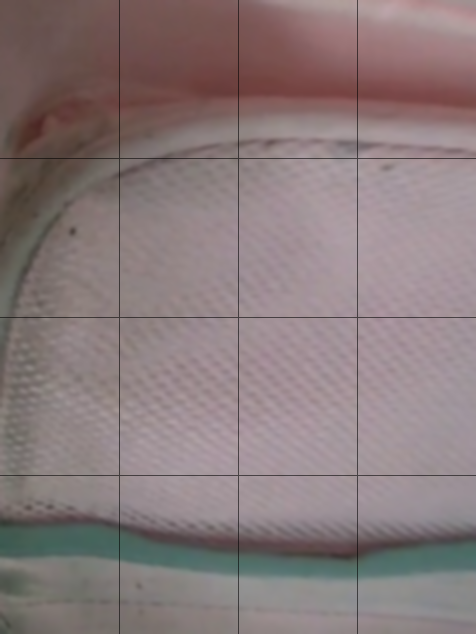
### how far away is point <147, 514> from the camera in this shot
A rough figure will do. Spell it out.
One hundred fifty millimetres

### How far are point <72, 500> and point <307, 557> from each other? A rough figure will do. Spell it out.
Fifty-one millimetres

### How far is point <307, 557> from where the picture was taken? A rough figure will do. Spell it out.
One hundred sixty-four millimetres

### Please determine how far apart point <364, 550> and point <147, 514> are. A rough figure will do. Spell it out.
Forty-seven millimetres

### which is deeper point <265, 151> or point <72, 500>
Point <72, 500>

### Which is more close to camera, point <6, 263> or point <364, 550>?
Point <6, 263>

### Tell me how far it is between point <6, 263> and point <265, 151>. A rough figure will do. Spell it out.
Forty-one millimetres

